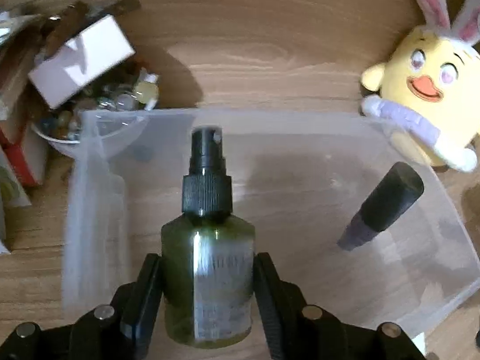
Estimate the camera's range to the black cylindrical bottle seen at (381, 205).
about 14.5 centimeters
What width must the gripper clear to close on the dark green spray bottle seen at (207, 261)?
about 3.8 centimeters
